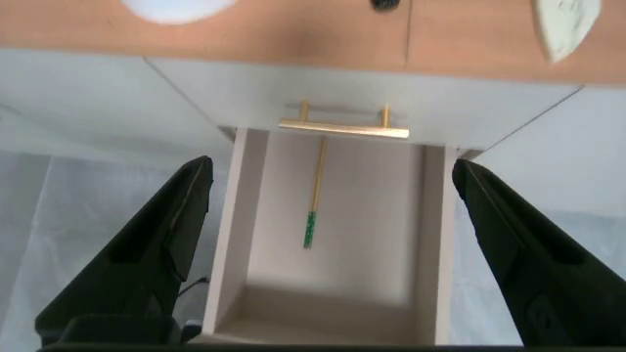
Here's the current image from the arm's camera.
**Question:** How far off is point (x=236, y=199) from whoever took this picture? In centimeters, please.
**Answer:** 50.5 centimeters

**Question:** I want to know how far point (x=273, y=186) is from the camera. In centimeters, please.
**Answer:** 64.2 centimeters

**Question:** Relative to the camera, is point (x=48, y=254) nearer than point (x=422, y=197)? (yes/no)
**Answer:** No

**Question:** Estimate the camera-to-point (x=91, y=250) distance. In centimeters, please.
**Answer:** 106.6 centimeters

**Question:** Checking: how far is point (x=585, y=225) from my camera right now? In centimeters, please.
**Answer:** 90.8 centimeters

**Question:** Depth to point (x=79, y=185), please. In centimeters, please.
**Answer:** 111.6 centimeters

